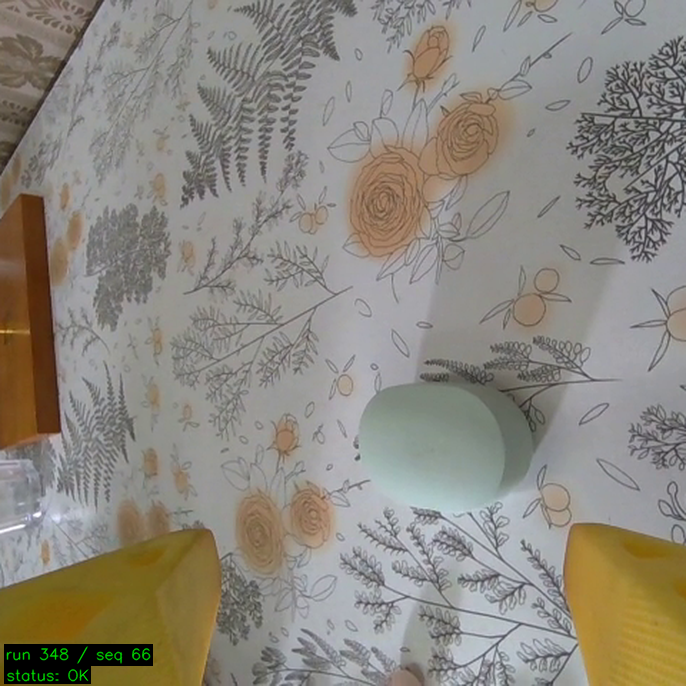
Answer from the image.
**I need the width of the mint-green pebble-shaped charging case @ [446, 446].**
about 40 millimeters

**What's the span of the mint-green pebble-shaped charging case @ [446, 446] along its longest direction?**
about 60 millimeters

